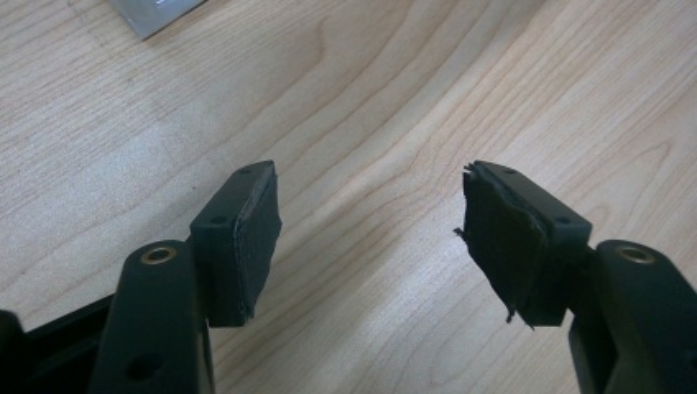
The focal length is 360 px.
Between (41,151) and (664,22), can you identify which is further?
(664,22)

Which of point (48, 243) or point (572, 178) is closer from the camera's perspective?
point (48, 243)

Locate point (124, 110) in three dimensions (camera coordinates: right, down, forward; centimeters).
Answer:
(-7.7, -3.0, 12.1)

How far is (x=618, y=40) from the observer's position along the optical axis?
16.6cm

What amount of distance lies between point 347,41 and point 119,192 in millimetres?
99

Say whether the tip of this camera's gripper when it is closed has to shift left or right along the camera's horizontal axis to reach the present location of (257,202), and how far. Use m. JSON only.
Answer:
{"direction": "left", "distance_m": 0.025}

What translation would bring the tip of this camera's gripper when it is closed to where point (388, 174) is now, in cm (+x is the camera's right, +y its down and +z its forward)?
(1.0, -0.4, 2.7)

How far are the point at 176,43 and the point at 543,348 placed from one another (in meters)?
0.178

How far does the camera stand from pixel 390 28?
0.476ft

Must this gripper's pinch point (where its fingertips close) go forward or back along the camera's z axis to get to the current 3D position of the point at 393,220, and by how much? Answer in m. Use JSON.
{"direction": "forward", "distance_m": 0.025}

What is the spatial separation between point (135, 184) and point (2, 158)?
0.131ft

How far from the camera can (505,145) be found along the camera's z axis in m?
0.146

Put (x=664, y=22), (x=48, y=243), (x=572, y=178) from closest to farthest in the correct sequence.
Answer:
(x=48, y=243) < (x=572, y=178) < (x=664, y=22)

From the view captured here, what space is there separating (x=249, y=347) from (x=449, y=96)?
0.394ft

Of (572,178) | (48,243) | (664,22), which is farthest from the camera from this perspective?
(664,22)

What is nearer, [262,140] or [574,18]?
[262,140]

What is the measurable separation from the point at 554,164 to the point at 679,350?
0.123 m

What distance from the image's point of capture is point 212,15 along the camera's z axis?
132 mm

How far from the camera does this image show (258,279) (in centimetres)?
8.0

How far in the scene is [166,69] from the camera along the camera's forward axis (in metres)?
0.126

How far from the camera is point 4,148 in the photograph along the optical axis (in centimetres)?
11.3

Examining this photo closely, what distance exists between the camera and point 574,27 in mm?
163

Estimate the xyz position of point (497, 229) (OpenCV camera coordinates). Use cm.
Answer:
(3.1, 0.7, 7.4)

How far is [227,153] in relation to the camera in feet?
0.411

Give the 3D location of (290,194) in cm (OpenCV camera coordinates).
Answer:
(-2.1, -0.1, 12.7)

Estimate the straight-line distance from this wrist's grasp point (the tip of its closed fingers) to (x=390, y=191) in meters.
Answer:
0.029

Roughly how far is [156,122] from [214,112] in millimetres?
19
